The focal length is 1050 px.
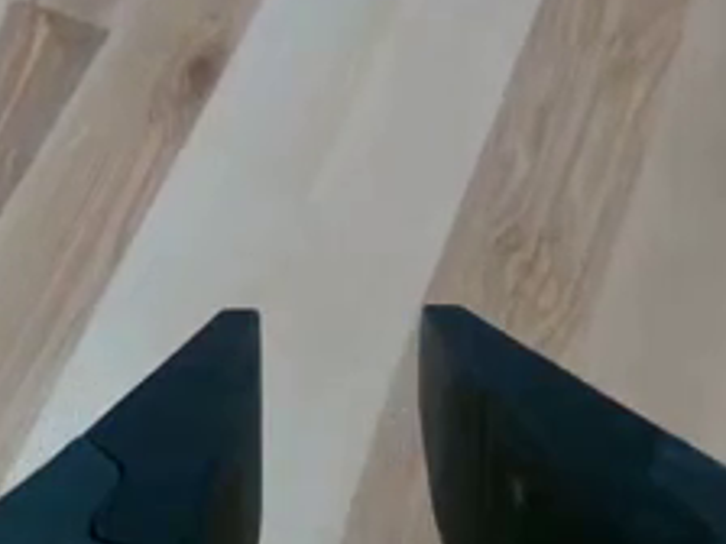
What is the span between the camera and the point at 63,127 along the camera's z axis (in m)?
0.334

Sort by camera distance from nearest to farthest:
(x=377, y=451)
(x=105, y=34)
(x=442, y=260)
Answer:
1. (x=377, y=451)
2. (x=442, y=260)
3. (x=105, y=34)

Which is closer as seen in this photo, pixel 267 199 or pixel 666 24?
pixel 267 199

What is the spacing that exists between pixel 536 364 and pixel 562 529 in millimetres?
21

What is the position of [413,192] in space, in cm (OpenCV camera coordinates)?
(1.4, -2.5, 32.5)

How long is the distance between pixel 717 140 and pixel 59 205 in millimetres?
205

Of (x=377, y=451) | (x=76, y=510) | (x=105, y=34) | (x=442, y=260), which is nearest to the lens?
(x=76, y=510)

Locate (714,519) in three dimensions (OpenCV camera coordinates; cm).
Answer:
(2.1, 1.5, 6.8)

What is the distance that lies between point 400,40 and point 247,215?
8.1 cm

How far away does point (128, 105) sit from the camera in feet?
1.109

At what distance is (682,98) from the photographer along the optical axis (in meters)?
0.338

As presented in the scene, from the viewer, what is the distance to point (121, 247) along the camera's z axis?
31.7 cm

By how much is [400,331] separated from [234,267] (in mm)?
53

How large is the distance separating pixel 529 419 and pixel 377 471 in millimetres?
214

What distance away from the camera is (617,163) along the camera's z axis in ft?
1.080

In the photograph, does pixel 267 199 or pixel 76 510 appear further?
pixel 267 199

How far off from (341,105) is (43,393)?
5.08 inches

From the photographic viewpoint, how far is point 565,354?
305mm

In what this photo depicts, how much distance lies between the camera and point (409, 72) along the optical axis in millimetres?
342

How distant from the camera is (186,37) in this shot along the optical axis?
34.9 centimetres

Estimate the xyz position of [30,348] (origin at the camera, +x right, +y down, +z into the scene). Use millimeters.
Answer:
(-98, 22, 304)

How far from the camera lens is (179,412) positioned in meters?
0.080

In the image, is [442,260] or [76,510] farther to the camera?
[442,260]
